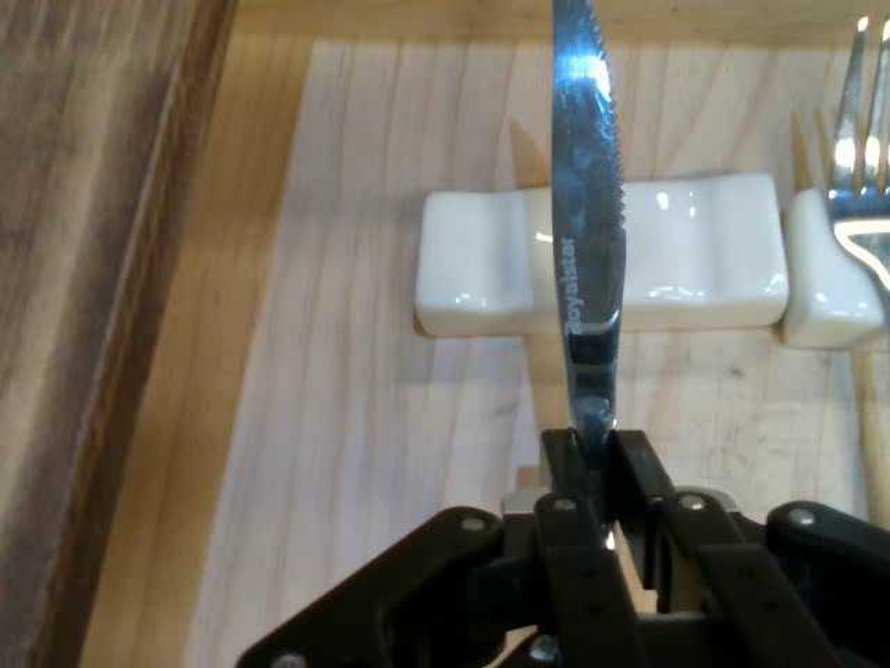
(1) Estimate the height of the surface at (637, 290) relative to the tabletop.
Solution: 2.0 centimetres
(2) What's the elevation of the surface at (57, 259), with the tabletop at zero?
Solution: 10.8 centimetres
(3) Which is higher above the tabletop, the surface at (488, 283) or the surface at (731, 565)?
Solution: The surface at (731, 565)
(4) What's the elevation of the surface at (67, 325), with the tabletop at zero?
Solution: 10.8 centimetres
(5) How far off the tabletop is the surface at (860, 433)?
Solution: 0.0 centimetres
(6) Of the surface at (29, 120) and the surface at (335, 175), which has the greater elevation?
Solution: The surface at (29, 120)
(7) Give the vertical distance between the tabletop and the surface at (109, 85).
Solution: 10.8 centimetres
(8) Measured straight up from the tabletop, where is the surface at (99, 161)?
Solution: 10.8 centimetres
